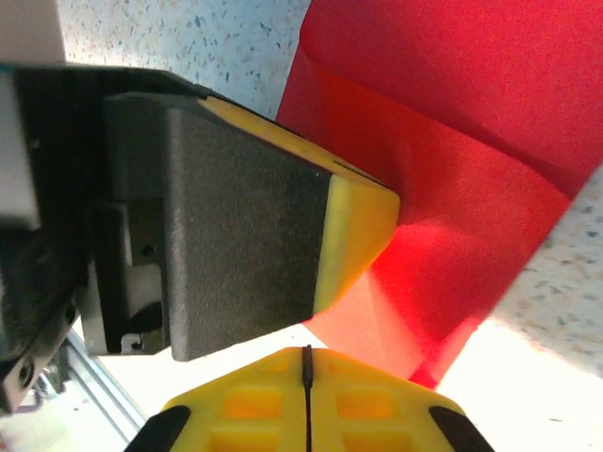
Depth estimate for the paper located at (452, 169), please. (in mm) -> Approximately 104 millimetres.
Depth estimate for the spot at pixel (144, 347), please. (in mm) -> Approximately 89 millimetres.
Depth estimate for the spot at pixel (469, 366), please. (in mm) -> Approximately 112 millimetres.
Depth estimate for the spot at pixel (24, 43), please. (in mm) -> Approximately 84 millimetres.
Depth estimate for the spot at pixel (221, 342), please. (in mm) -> Approximately 87 millimetres.
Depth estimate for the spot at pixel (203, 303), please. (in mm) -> Approximately 82 millimetres.
